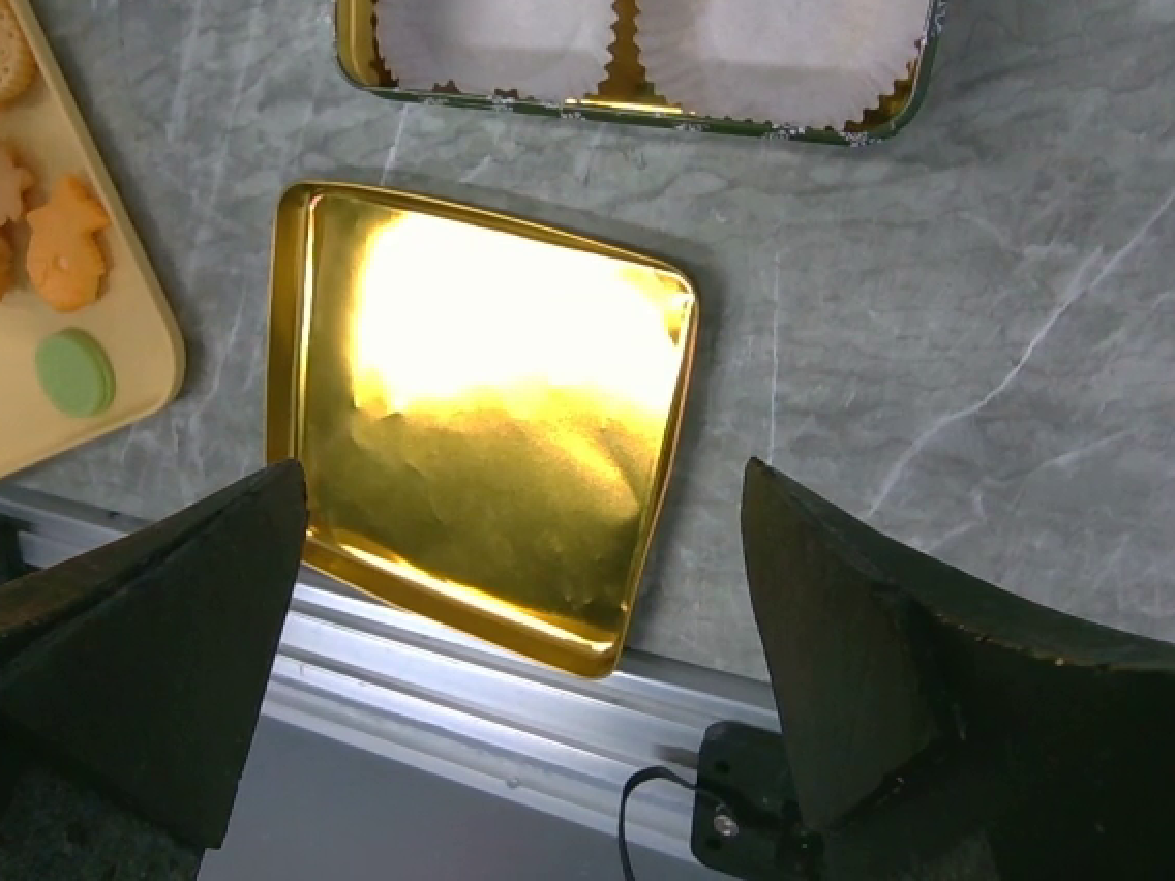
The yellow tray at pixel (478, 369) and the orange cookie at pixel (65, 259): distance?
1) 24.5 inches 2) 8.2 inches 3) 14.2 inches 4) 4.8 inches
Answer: 2
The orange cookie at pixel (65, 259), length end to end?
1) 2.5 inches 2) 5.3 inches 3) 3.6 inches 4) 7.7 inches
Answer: 1
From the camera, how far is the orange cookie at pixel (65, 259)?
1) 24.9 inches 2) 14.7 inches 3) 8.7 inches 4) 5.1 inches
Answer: 2
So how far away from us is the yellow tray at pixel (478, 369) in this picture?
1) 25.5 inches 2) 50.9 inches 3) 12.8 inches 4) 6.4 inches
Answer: 3
